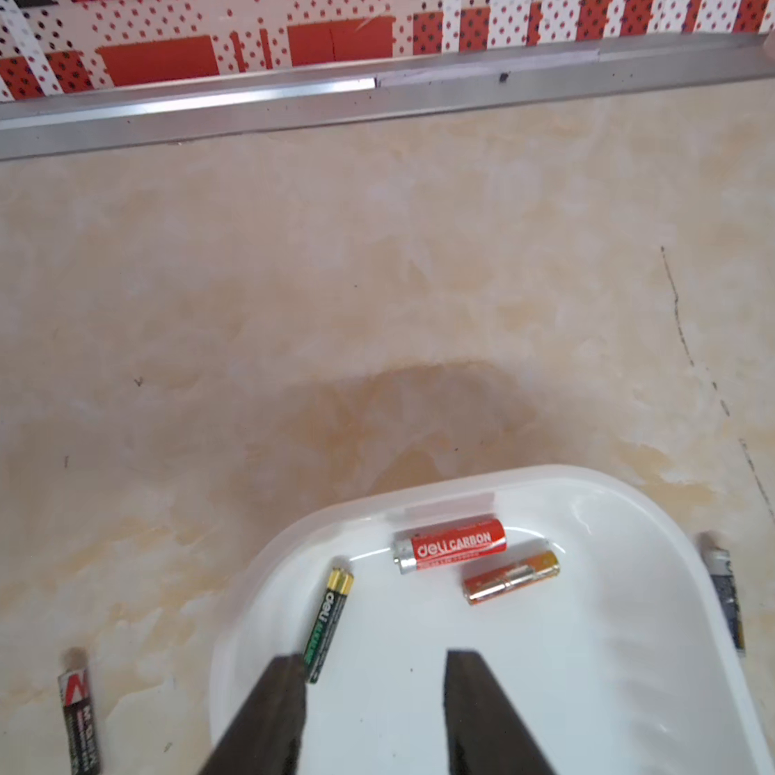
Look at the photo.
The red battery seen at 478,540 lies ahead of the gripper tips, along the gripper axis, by 9.7 cm.
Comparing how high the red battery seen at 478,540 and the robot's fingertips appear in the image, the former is higher.
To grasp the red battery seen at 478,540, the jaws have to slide right.
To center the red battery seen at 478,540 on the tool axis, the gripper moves 4.7 cm right and 5.1 cm down.
